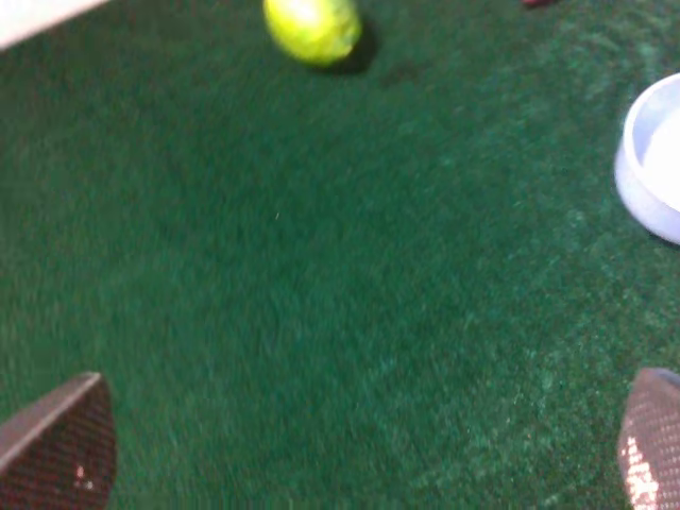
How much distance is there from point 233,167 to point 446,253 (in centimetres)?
18.0

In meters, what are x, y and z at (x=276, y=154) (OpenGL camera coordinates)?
(-0.055, 0.082, -0.505)

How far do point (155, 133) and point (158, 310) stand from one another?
0.15 meters

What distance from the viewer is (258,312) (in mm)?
453

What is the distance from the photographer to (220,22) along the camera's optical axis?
565mm

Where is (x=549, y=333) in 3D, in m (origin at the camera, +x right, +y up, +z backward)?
(0.134, -0.049, -0.425)

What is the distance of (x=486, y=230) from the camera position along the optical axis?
459 mm

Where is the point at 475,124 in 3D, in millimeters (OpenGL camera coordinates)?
(99, 103, -495)

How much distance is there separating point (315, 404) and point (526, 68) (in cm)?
30.6

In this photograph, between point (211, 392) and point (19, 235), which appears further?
point (19, 235)

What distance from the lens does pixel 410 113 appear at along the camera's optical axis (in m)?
0.51

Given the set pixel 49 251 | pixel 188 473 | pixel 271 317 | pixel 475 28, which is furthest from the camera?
pixel 475 28

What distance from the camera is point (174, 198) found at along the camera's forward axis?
0.50m

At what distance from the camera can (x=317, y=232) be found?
47.4cm

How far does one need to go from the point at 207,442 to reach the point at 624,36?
436mm

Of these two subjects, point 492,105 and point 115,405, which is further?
point 492,105

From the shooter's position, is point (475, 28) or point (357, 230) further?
point (475, 28)

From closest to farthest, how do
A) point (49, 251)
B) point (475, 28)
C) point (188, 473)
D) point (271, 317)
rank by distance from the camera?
point (188, 473) < point (271, 317) < point (49, 251) < point (475, 28)

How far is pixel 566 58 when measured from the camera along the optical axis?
20.07 inches

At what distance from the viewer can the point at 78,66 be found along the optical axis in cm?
56.4

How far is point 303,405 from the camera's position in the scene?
42.4 centimetres

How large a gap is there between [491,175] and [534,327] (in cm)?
11.9

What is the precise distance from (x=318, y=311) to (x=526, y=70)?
0.25 meters
